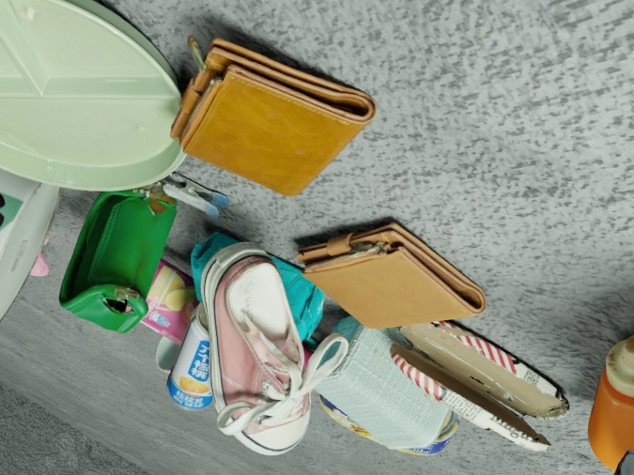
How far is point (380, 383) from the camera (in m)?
0.76
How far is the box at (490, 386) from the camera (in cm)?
74.6
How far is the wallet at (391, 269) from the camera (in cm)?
69.0
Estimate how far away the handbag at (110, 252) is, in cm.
78.9
